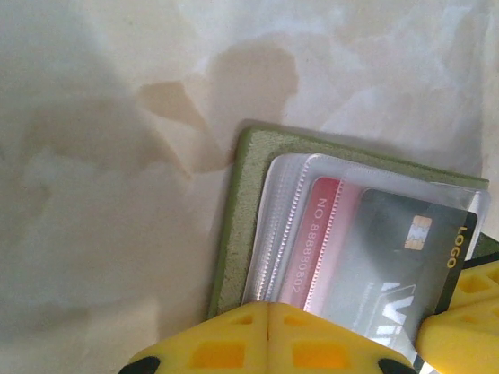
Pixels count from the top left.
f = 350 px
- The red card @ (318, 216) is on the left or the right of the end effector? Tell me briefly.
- That's right.
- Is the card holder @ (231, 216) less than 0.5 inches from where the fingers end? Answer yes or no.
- No
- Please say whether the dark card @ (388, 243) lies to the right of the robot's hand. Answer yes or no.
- Yes
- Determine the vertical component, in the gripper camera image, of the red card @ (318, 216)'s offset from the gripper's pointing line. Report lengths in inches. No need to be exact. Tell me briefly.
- Estimate: 1 inch up.
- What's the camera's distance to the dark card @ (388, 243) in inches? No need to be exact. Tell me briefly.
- Maybe 4 inches.
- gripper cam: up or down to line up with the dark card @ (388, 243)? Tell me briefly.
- Go up.
